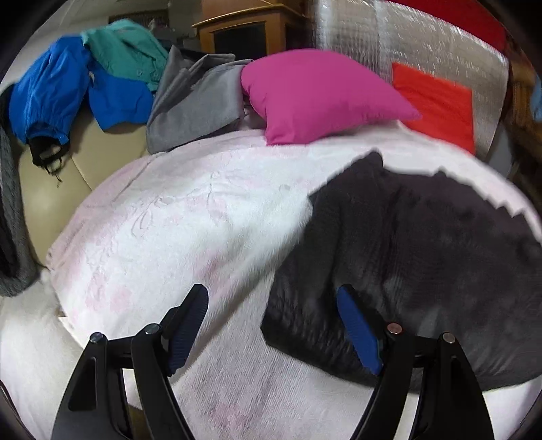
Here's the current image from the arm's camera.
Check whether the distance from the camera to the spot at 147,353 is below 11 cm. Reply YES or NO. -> YES
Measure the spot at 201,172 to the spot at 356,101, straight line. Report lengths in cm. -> Around 36 cm.
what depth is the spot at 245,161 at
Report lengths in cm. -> Roughly 36 cm from the viewpoint.
